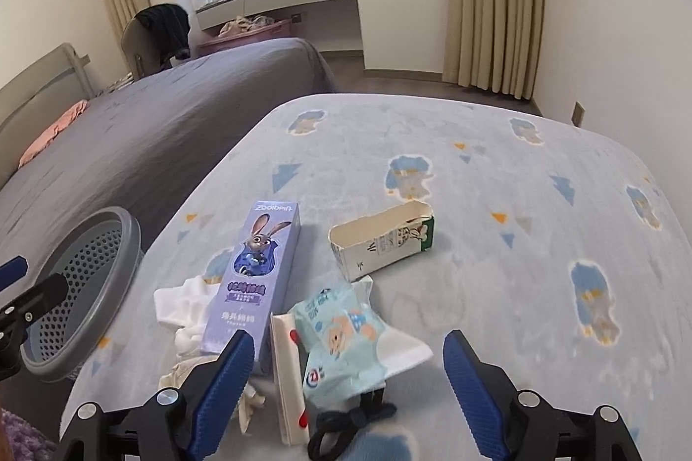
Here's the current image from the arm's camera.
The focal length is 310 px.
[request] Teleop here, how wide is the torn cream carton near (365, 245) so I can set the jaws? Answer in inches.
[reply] 1.7 in or so.
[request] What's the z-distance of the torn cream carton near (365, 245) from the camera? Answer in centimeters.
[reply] Roughly 22.9 cm from the viewpoint.
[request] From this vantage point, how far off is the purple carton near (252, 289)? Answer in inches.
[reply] The purple carton near (252, 289) sits about 8.4 in away.
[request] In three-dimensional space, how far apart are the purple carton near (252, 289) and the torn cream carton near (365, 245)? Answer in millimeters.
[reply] They're about 90 mm apart.
